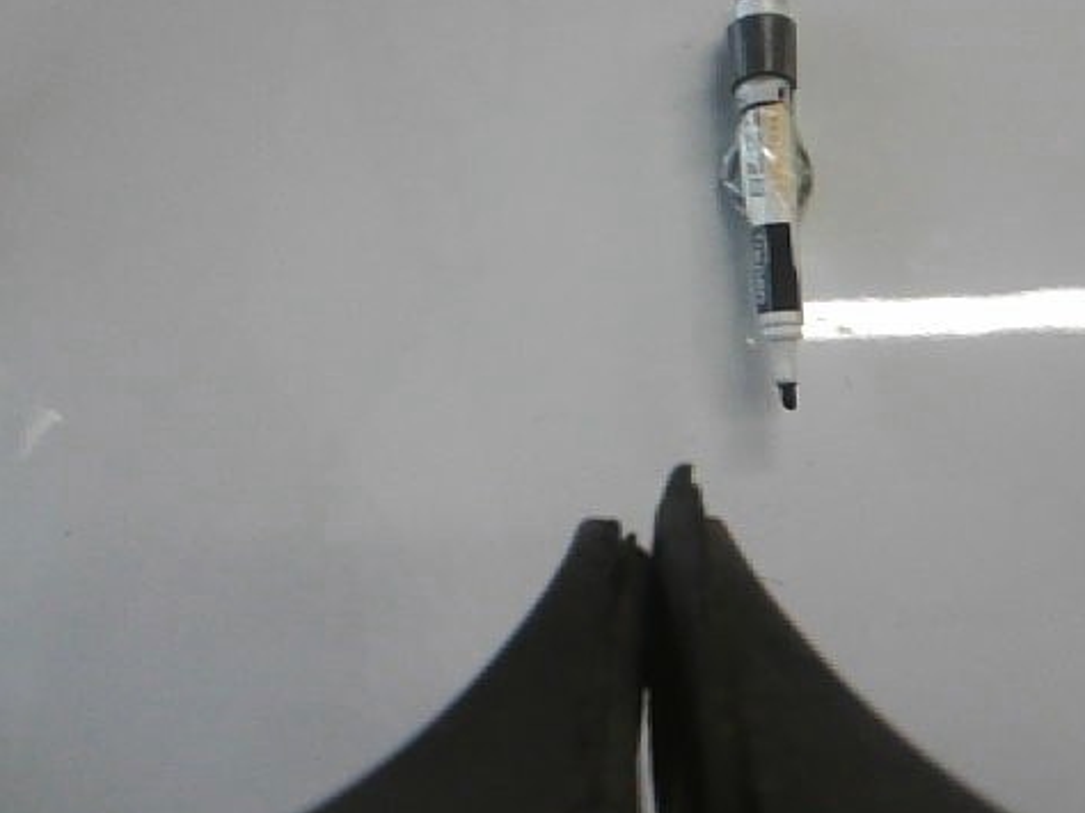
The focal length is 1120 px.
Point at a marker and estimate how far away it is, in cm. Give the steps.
Location: (770, 175)
Opposite edges: (733, 195), (804, 195)
Size in pixels = 804 − 733 = 71 px
Actual size ≈ 2.4 cm
Depth = focal length × actual size / size in pixels = 1120 × 2.4 / 71 = 37.9 cm
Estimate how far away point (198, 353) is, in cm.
38.3
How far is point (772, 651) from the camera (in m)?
0.093
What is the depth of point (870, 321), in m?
0.376
